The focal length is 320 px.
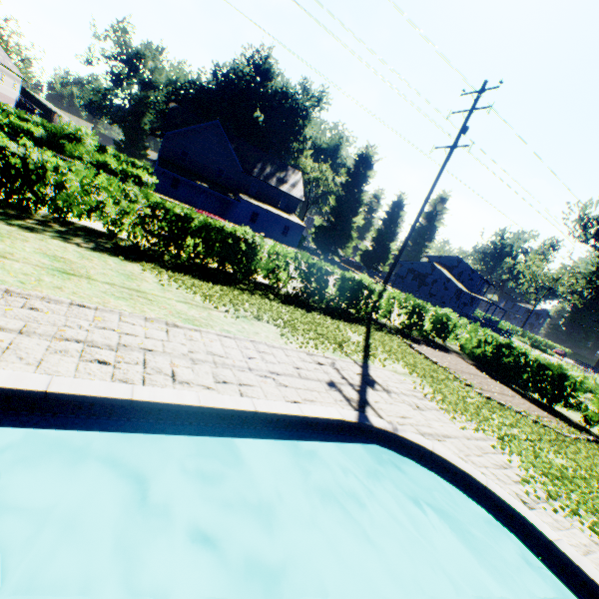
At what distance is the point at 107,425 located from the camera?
3771 mm

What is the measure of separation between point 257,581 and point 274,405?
3211mm

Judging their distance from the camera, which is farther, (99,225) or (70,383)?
(99,225)

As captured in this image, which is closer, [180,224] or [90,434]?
[90,434]

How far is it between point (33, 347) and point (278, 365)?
390cm

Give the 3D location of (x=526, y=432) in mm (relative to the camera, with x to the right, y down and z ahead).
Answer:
(6471, 3813, 9173)

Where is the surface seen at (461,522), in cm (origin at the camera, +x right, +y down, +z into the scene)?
(281, 388, 551)

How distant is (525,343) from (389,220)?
1469 inches

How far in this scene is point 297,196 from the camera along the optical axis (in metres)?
49.6

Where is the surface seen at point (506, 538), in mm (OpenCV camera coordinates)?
(3300, 3820, 5078)

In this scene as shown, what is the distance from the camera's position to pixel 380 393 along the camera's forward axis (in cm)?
731

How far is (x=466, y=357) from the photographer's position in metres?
17.4

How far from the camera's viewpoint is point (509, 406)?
10730 millimetres

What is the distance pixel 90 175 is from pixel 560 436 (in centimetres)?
1663

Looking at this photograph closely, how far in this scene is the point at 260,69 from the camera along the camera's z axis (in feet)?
183

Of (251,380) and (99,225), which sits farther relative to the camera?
(99,225)

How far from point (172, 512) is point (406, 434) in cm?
411

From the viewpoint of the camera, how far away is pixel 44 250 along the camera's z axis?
277 inches

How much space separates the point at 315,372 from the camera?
688cm

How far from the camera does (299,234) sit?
1834 inches

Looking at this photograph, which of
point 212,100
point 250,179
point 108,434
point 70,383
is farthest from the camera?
point 212,100

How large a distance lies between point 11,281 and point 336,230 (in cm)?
4049

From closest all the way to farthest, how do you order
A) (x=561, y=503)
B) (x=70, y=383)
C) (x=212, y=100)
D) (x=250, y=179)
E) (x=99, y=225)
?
(x=70, y=383)
(x=561, y=503)
(x=99, y=225)
(x=250, y=179)
(x=212, y=100)
